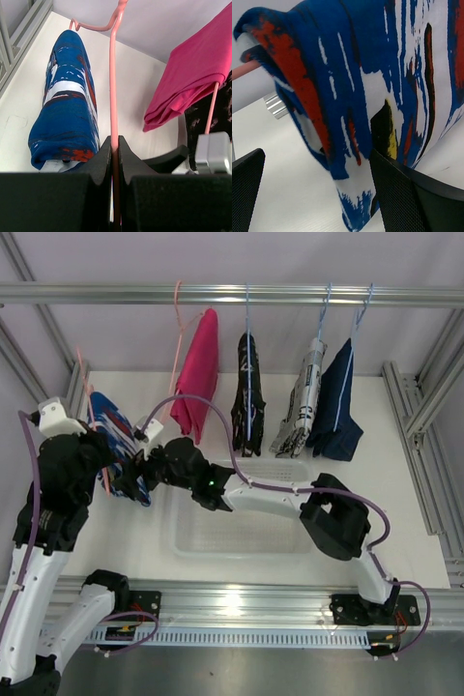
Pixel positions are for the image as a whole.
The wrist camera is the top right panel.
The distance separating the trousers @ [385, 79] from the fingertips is 0.071 m.
